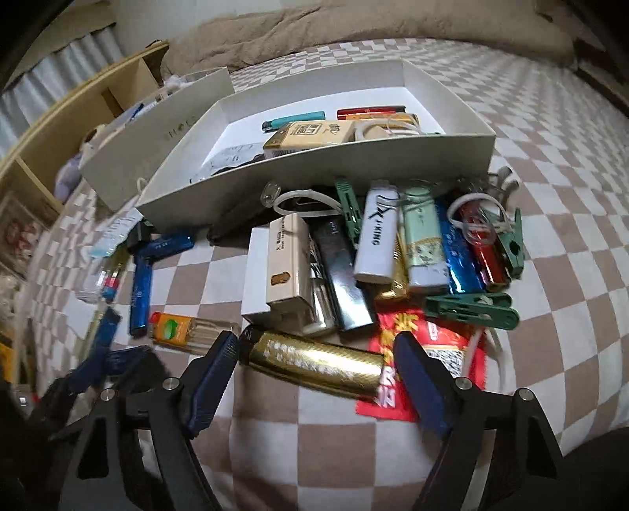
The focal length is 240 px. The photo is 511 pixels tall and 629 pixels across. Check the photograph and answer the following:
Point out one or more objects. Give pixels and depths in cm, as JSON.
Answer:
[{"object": "gold lighter", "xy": [315, 366], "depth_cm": 11.1}, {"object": "red packet", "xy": [440, 336], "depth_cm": 10.8}]

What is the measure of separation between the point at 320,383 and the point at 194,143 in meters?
0.326

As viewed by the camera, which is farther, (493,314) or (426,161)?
(426,161)

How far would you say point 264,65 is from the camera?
0.594m

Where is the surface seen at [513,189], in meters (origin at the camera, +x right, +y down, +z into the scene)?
(0.131, -0.054, 0.116)

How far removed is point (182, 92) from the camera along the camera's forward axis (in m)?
0.270

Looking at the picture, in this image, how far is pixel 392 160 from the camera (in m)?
0.142

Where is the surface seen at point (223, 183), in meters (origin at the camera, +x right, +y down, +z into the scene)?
(-0.069, -0.064, 0.162)

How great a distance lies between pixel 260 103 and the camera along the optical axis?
0.324 metres

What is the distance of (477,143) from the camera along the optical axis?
0.121 m

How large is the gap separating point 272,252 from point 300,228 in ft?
0.072

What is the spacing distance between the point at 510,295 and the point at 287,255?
0.133 metres

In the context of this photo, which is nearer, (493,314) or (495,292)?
(493,314)

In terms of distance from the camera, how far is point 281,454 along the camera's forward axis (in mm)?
98

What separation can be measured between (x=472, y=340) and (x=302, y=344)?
0.282ft

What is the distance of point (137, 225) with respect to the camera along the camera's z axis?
8.16 inches

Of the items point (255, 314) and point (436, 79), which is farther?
point (436, 79)

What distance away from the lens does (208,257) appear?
0.185 metres
